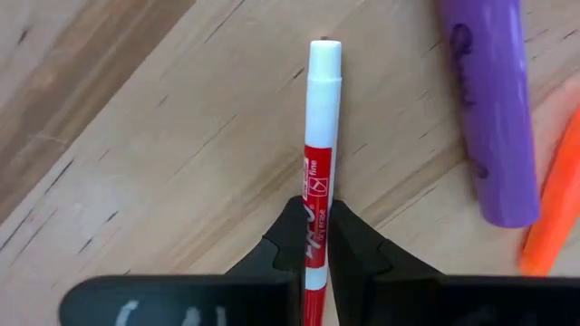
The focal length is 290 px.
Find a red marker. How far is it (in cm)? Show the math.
Location: (318, 172)
Opposite edges: (303, 181), (333, 183)
Span in pixels = √((333 - 303)² + (183 - 181)²) = 30 px
Real span ≈ 1.0 cm
Distance = focal length · real span / span in pixels = 290 · 1.0 / 30 = 9.7 cm
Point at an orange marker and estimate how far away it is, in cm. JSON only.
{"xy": [554, 208], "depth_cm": 10.3}
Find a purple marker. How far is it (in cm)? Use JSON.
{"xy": [484, 108], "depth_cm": 8.4}
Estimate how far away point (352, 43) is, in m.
0.09
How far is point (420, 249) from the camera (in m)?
0.12
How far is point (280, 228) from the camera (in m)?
0.08
